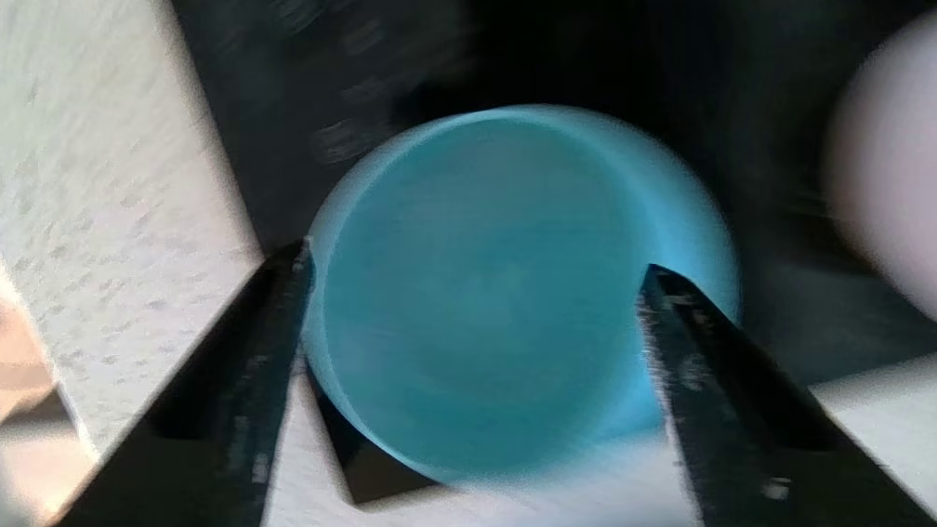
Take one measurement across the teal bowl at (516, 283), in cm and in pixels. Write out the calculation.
Physical size ≈ 17.8 cm
Edge pixels: (310, 364), (715, 207)
Size in the image = sqrt((715 - 310)^2 + (364 - 207)^2) = 434 px
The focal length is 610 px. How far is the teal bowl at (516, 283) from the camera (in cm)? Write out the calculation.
Distance from the camera = focal length * physical size / size in the image = 610 * 17.8 / 434 = 25.0 cm
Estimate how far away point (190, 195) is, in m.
0.236
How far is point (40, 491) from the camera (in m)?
1.038
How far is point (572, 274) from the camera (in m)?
0.237
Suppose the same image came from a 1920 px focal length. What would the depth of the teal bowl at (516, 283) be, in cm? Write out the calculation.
Distance from the camera = focal length * physical size / size in the image = 1920 * 17.8 / 434 = 78.7 cm
